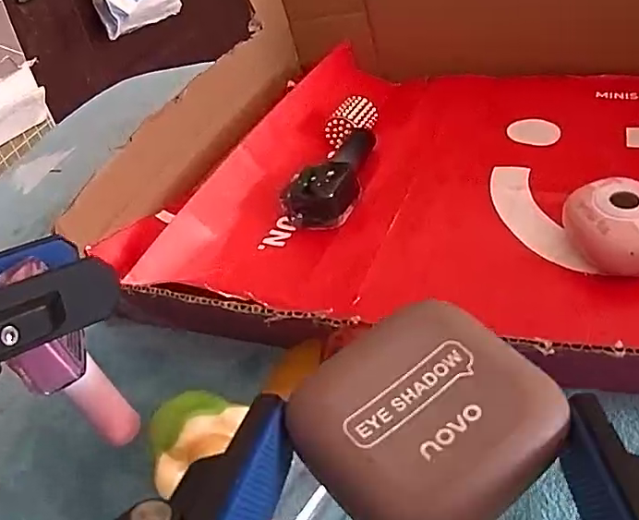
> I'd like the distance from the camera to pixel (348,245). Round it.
Roughly 28cm.
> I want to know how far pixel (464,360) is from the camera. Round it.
Roughly 11cm.
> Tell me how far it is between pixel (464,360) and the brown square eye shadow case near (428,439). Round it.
Roughly 2cm.
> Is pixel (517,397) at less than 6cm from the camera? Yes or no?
No.
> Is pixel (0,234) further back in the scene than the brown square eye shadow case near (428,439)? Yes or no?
Yes.
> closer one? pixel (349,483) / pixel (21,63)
Pixel (349,483).
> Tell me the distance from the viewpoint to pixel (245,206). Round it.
Roughly 32cm.
